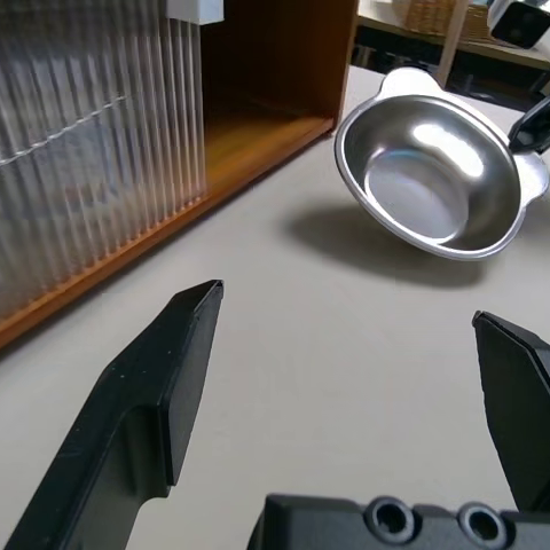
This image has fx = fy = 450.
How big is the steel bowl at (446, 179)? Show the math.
Physical size ≈ 13.9 cm
Edge pixels: (353, 111), (516, 230)
Apparent size = sqrt((516 - 353)^2 + (230 - 111)^2) = 202 px
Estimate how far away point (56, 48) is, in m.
0.187
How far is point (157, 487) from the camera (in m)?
0.077
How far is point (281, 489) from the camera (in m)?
0.190
